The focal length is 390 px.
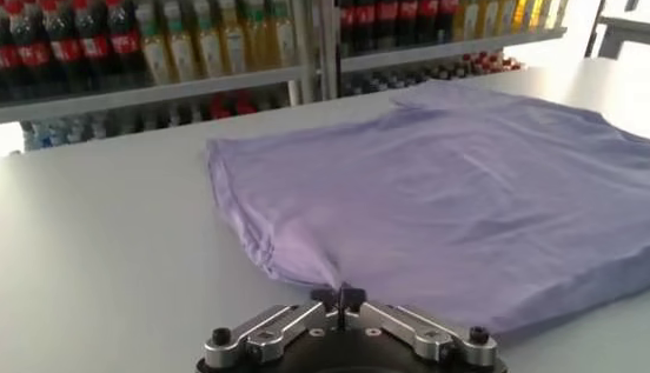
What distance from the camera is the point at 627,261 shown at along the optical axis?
32.9cm

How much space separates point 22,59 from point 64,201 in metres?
0.73

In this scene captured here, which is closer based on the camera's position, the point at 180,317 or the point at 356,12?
the point at 180,317

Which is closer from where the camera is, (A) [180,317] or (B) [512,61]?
(A) [180,317]

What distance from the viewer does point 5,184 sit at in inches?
19.37

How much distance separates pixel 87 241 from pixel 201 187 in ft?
0.45

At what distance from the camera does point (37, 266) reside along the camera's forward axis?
357 mm

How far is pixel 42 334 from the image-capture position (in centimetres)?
29.2

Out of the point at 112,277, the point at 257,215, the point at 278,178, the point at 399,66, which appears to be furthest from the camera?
the point at 399,66

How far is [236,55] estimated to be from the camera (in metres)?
1.10

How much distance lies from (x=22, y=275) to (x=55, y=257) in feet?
0.10

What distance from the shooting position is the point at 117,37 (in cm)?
98.4

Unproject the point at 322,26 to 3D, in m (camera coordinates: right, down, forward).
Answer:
(-0.009, -0.415, 1.022)

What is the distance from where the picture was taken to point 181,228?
0.40 meters

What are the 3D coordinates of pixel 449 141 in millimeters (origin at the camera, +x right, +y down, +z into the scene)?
(172, -62, 548)

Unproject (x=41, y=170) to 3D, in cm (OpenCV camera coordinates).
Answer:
(-39.1, -2.3, 52.0)

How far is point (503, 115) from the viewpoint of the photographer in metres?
0.62

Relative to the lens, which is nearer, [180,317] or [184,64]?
[180,317]

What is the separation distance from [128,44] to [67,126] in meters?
0.38

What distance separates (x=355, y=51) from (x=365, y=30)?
0.07 m

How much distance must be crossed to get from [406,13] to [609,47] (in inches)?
26.60

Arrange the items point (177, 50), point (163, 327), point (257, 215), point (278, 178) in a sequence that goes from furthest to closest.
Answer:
point (177, 50) > point (278, 178) > point (257, 215) > point (163, 327)

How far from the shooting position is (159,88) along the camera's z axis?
1053mm
